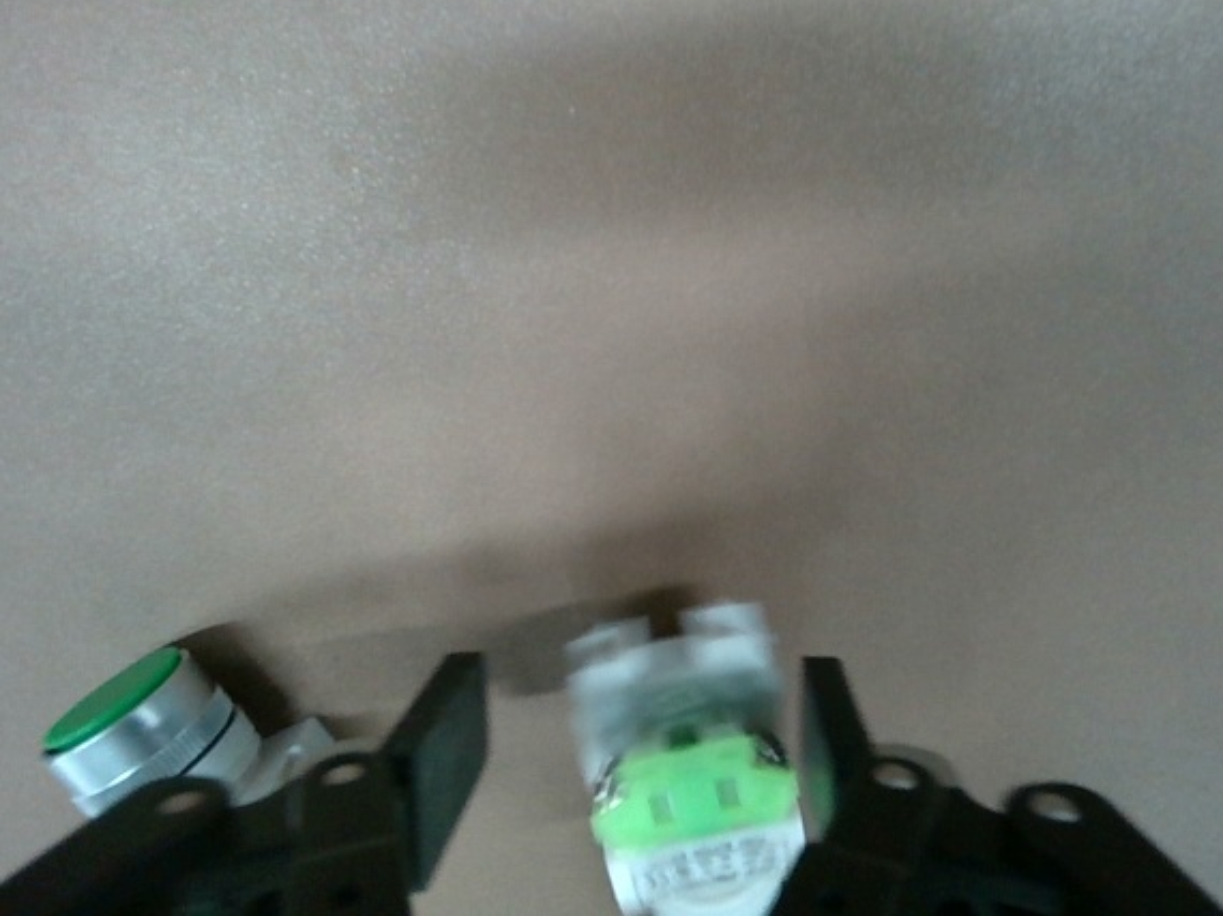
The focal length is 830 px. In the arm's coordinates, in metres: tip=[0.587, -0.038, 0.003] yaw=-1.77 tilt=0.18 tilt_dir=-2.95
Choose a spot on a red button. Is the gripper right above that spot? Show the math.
Red button: pixel (683, 775)
Going straight down, the gripper lands at: (641, 724)
Error right in the image ≈ 0.007 m
Error up in the image ≈ 0.001 m
Image right, in the arm's axes = (cos(yaw), sin(yaw)) = (cos(-1.77), sin(-1.77)) = (-0.198, -0.980)
Image up, in the arm's axes = (-sin(yaw), cos(yaw)) = (0.980, -0.198)
Move = error right · image right + error up · image up = 0.007 · (-0.198, -0.980) + 0.001 · (0.980, -0.198) = (0.000, -0.007) m
New position = tip + move = (0.587, -0.038) + (0.000, -0.007) = (0.587, -0.045) m
Length of the move = √(0.000² + (-0.007)²) = 0.007 m
Lined up (within 0.02 m)? 0.007 < 0.02, so yes
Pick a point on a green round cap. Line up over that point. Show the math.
Green round cap: pixel (112, 698)
Going straight down, the gripper lands at: (641, 724)
Error right in the image ≈ -0.095 m
Error up in the image ≈ 0.016 m
Image right, in the arm's axes = (cos(yaw), sin(yaw)) = (cos(-1.77), sin(-1.77)) = (-0.198, -0.980)
Image up, in the arm's axes = (-sin(yaw), cos(yaw)) = (0.980, -0.198)
Move = error right · image right + error up · image up = -0.095 · (-0.198, -0.980) + 0.016 · (0.980, -0.198) = (0.034, 0.090) m
New position = tip + move = (0.587, -0.038) + (0.034, 0.090) = (0.621, 0.052) m
Length of the move = √(0.034² + 0.090²) = 0.096 m
Lined up before moving (within 0.02 m)? 0.096 ≥ 0.02, so no
